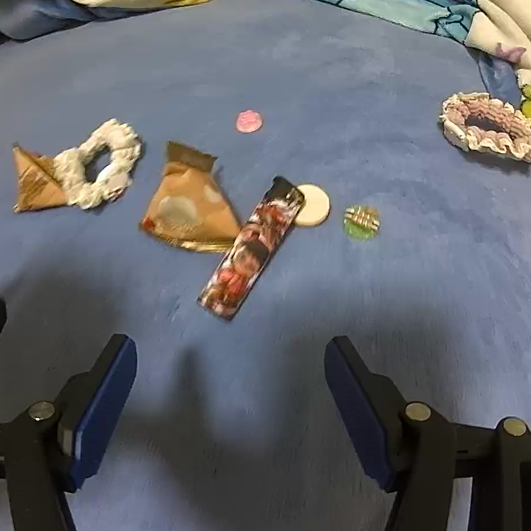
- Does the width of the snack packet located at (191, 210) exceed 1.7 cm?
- Yes
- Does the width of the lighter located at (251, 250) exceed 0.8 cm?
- Yes
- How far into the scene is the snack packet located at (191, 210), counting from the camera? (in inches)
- 6.5 in
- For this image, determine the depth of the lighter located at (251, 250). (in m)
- 0.170 m
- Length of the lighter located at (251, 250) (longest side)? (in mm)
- 77 mm
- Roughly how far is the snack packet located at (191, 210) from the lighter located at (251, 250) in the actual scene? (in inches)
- 1.4 in
